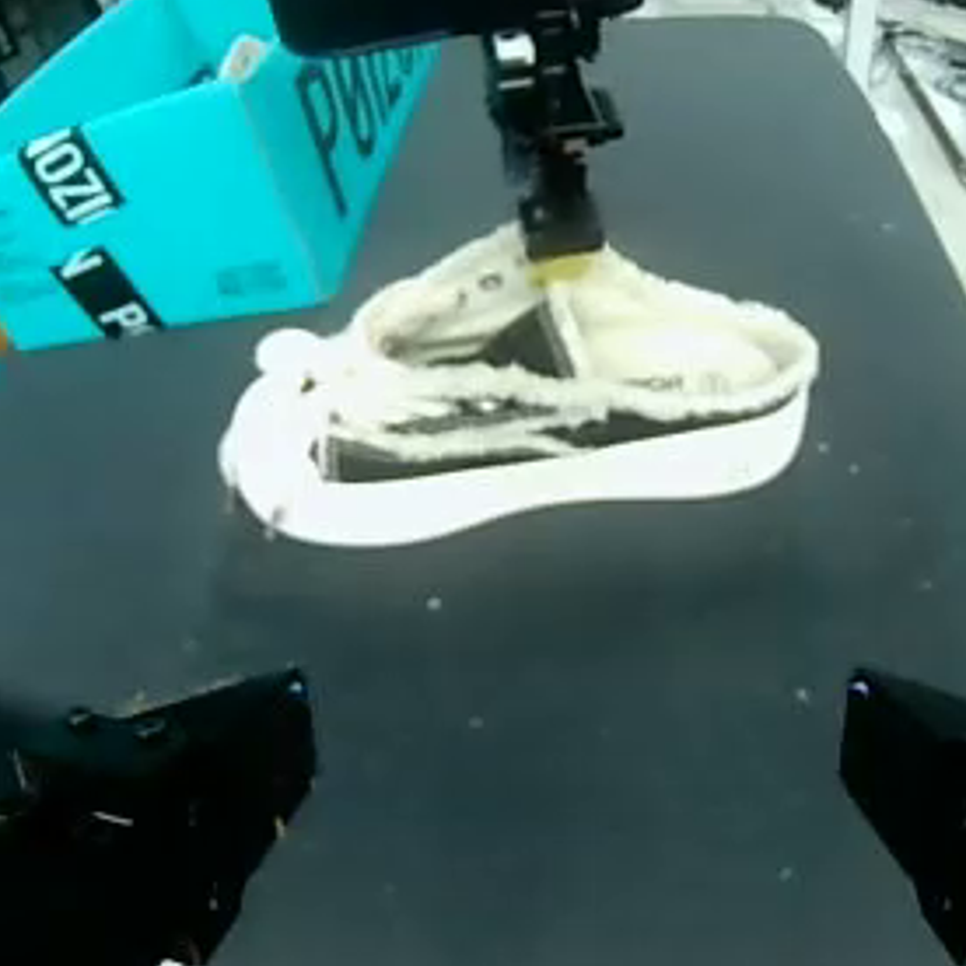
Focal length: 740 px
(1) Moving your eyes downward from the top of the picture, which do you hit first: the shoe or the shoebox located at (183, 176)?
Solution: the shoebox
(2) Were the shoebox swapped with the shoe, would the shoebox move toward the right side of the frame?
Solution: yes
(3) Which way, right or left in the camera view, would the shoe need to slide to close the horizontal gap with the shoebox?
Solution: left
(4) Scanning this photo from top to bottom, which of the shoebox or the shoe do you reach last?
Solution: the shoe
